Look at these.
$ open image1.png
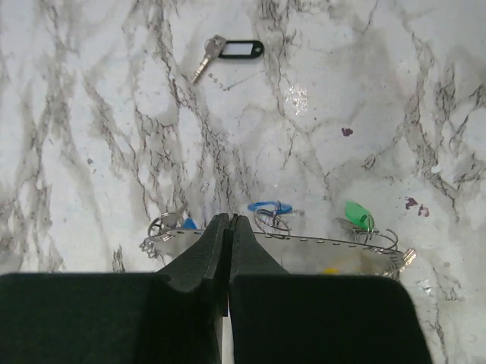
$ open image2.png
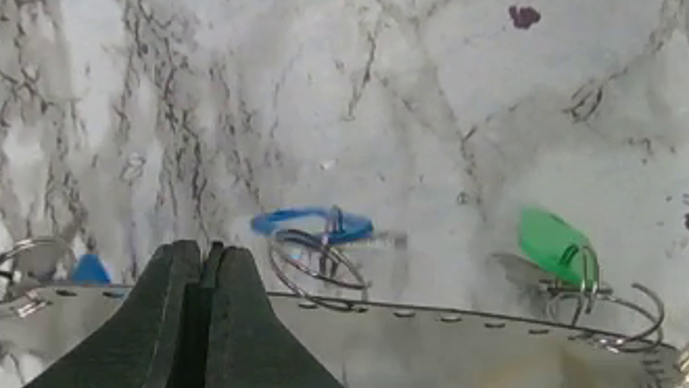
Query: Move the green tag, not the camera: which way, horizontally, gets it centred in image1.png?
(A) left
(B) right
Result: (A)
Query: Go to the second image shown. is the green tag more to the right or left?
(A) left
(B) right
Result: (B)
